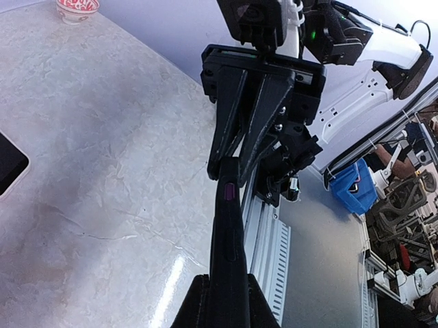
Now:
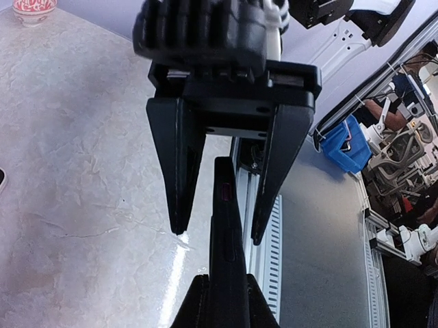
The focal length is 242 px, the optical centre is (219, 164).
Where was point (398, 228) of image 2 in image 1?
[395, 272]
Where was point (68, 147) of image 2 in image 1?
[96, 148]
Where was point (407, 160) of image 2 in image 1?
[408, 208]
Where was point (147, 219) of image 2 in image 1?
[165, 231]
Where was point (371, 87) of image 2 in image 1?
[385, 132]
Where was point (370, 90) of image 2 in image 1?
[384, 135]
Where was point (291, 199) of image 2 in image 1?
[298, 232]
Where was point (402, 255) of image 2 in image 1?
[397, 298]
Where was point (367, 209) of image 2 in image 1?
[368, 250]
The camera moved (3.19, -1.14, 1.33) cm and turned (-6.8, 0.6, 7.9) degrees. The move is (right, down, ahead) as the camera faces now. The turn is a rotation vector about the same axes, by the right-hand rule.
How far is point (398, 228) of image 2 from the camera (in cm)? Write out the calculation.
Same point in image 1: (395, 272)
Lens distortion: too large to triangulate
Depth by eye ≈ 74.9 cm
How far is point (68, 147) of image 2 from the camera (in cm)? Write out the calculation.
Same point in image 1: (96, 148)
Lens distortion: too large to triangulate
Depth by eye ≈ 30.9 cm
